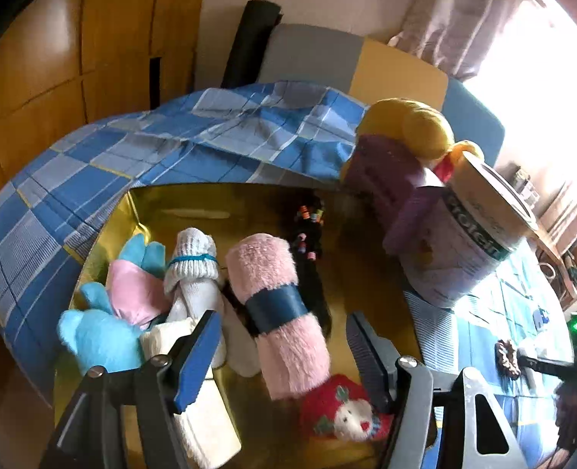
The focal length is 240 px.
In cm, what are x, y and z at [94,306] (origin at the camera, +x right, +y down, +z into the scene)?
(-14.4, 5.0, 12.4)

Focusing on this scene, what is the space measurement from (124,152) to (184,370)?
0.461 meters

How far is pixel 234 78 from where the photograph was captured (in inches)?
34.23

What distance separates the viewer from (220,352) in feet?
0.520

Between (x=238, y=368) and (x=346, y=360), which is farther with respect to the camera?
(x=346, y=360)

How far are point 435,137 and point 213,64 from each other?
4.202 feet

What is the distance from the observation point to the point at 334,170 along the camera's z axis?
40.1cm

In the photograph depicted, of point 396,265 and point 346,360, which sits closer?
point 346,360

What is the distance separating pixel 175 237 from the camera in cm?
24.3

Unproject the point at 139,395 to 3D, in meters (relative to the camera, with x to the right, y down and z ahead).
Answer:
(-0.045, 0.048, 0.048)

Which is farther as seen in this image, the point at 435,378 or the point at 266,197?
the point at 266,197

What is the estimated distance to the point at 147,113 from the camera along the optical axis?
556 mm

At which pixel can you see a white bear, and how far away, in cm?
[343, 413], 11.6 cm

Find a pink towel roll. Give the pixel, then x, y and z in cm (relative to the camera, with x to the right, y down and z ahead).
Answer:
(274,291), at (-1.0, 4.0, 16.3)

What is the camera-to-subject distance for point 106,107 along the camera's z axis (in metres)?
0.604

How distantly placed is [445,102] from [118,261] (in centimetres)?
109.0

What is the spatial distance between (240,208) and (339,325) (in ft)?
0.557

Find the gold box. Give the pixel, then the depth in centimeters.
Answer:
[151,199], 24.1 centimeters

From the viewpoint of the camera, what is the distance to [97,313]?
0.110 m

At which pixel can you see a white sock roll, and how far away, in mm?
[193,264], 164 mm

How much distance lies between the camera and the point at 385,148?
0.231 m
